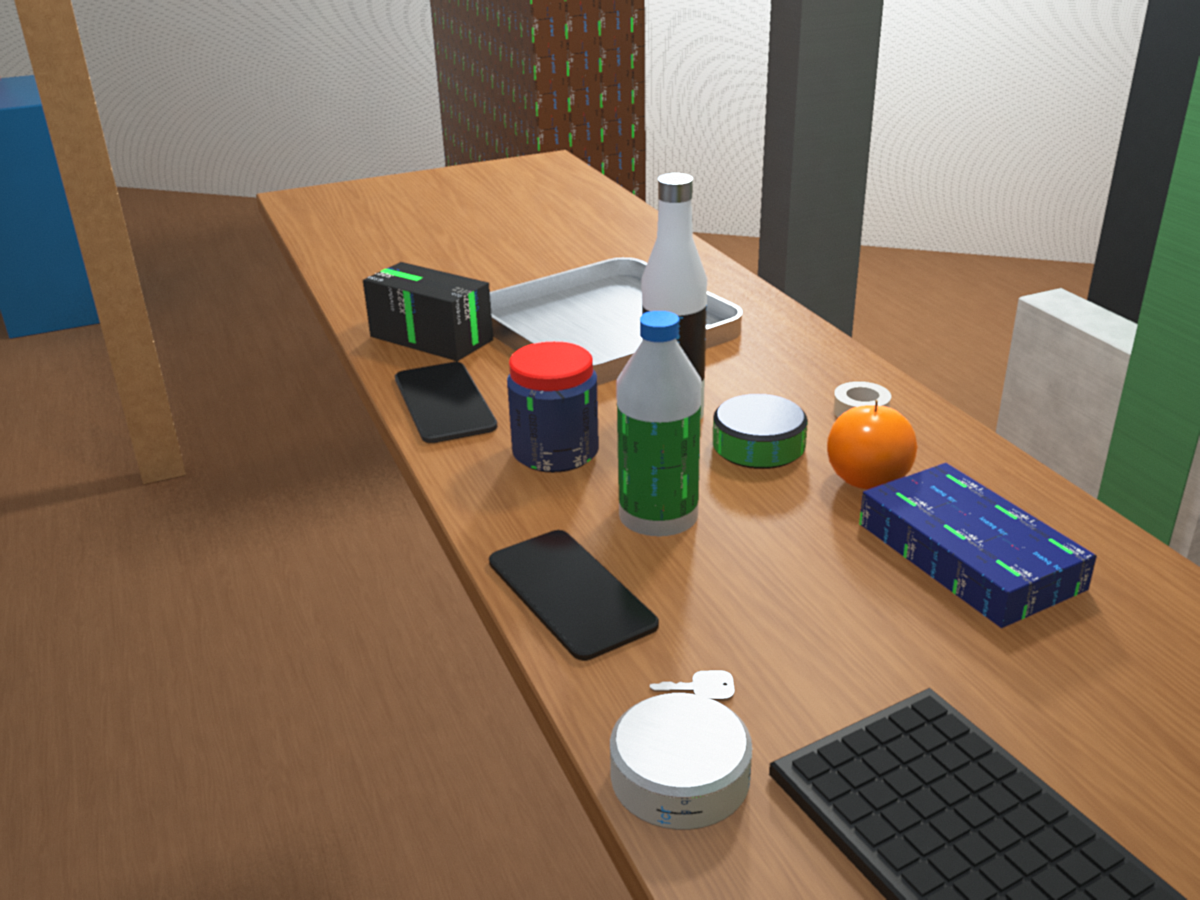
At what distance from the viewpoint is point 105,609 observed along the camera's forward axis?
220.4cm

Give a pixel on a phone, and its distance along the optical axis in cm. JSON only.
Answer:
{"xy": [445, 402], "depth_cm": 111.9}

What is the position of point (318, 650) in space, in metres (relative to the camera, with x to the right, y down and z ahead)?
(-0.515, 0.367, 2.083)

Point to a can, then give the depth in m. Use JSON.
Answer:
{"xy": [680, 761], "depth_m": 0.664}

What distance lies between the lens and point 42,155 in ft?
10.29

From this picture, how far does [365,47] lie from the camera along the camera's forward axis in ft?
13.14

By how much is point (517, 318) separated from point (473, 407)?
8.93 inches

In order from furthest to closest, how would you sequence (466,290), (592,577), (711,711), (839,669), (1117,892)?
1. (466,290)
2. (592,577)
3. (839,669)
4. (711,711)
5. (1117,892)

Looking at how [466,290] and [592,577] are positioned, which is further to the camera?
[466,290]

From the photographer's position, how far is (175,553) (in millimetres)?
2362

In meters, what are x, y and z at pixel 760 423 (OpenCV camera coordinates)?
(0.143, -0.024, 1.012)

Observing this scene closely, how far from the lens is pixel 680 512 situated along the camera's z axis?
3.013ft

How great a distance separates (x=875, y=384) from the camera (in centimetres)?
110.6

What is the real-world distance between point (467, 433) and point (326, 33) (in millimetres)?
3398

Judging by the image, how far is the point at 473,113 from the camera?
9.389 ft

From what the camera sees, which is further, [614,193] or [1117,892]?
[614,193]

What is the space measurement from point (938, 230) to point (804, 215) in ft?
5.54

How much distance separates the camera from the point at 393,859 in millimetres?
1671

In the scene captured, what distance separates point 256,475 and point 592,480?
1.80 metres
